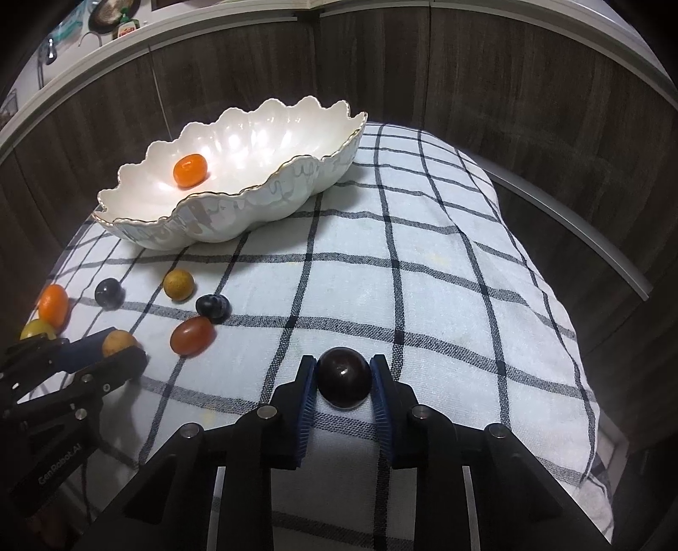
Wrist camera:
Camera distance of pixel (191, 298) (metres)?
Its depth is about 0.164 m.
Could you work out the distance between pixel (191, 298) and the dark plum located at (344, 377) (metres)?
That's roughly 0.128 m.
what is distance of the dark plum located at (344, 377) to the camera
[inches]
I'd estimate 4.0 in.
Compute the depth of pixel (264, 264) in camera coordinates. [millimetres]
The camera is 181 mm from pixel (264, 264).
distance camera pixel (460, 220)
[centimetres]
Pixel (460, 220) sits about 19.7 cm away.
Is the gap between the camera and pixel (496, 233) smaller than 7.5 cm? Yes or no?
no
